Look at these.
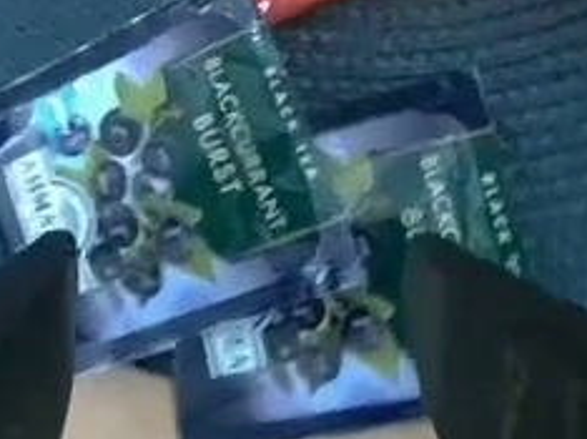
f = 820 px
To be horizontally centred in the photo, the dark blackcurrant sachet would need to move right.
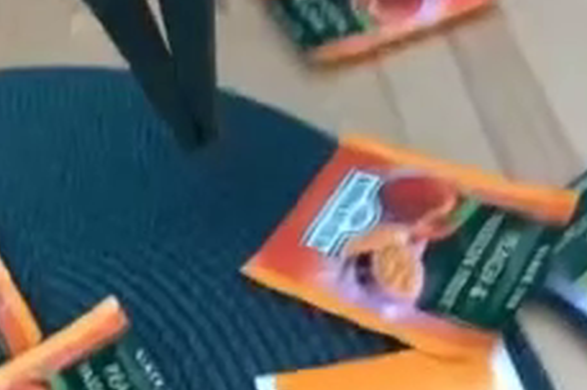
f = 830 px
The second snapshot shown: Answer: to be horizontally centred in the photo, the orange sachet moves left.
